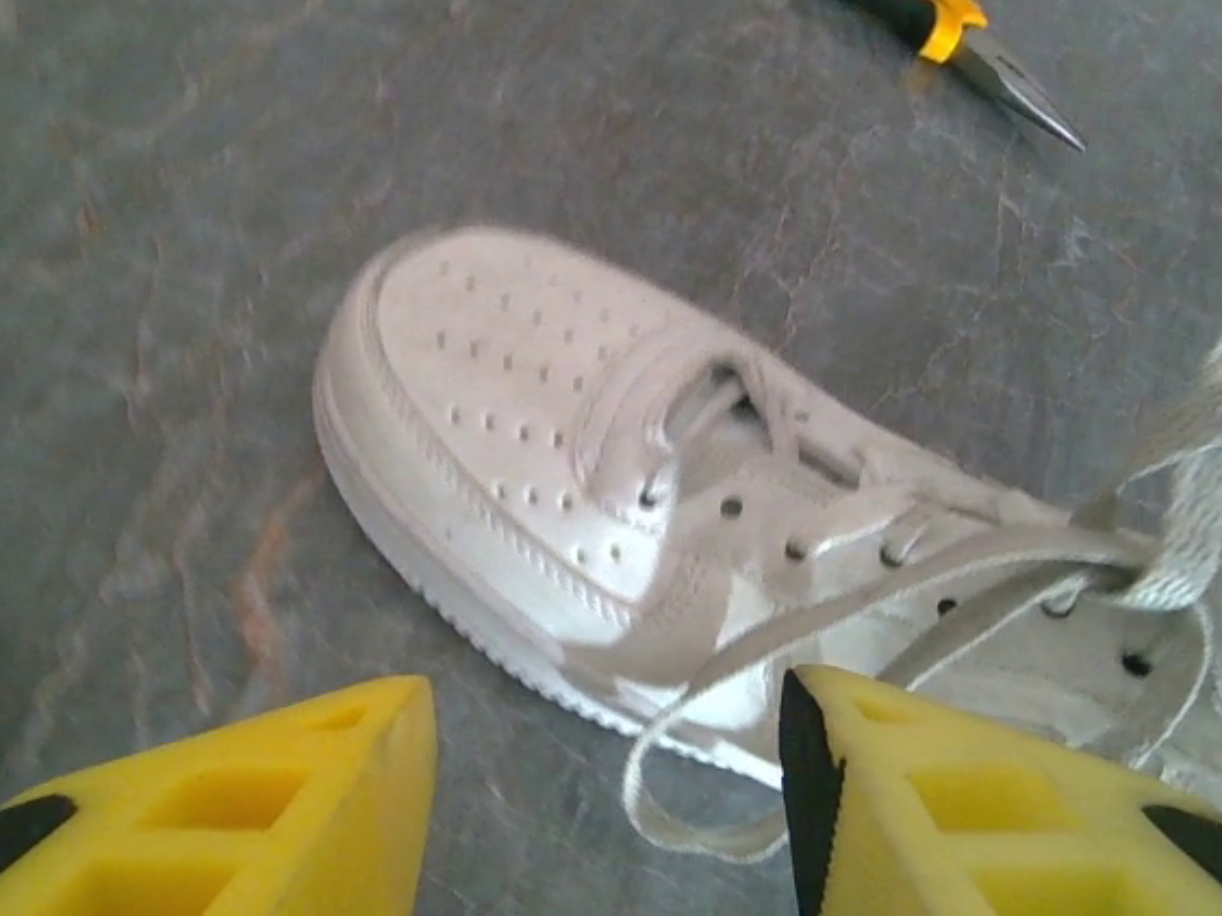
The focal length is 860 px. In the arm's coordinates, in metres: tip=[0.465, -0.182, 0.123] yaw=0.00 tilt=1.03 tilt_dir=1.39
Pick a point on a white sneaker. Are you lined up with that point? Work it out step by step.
White sneaker: pixel (619, 493)
Going straight down, the gripper lands at: (481, 811)
Error right in the picture ~ 0.012 m
Error up in the picture ~ 0.045 m
Picture right, in the arm's axes = (cos(yaw), sin(yaw)) = (cos(0.00), sin(0.00)) = (1.000, 0.000)
Picture up, in the arm's axes = (-sin(yaw), cos(yaw)) = (0.000, 1.000)
Move = error right * picture right + error up * picture up = 0.012 * (1.000, 0.000) + 0.045 * (0.000, 1.000) = (0.012, 0.045) m
Target = tip + move = (0.465, -0.182) + (0.012, 0.045) = (0.477, -0.137) m
Distance to move = sqrt(0.012**2 + 0.045**2) = 0.047 m
Lined up (within 0.02 m)? 0.047 >= 0.02, so no
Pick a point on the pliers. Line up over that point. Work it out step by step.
Pliers: pixel (943, 24)
Going straight down, the gripper lands at: (481, 811)
Error right in the picture ~ 0.165 m
Error up in the picture ~ 0.290 m
Picture right, in the arm's axes = (cos(yaw), sin(yaw)) = (cos(0.00), sin(0.00)) = (1.000, 0.000)
Picture up, in the arm's axes = (-sin(yaw), cos(yaw)) = (0.000, 1.000)
Move = error right * picture right + error up * picture up = 0.165 * (1.000, 0.000) + 0.290 * (0.000, 1.000) = (0.165, 0.290) m
Target = tip + move = (0.465, -0.182) + (0.165, 0.290) = (0.630, 0.108) m
Distance to move = sqrt(0.165**2 + 0.290**2) = 0.334 m
Lined up before the move (within 0.02 m)? 0.334 >= 0.02, so no
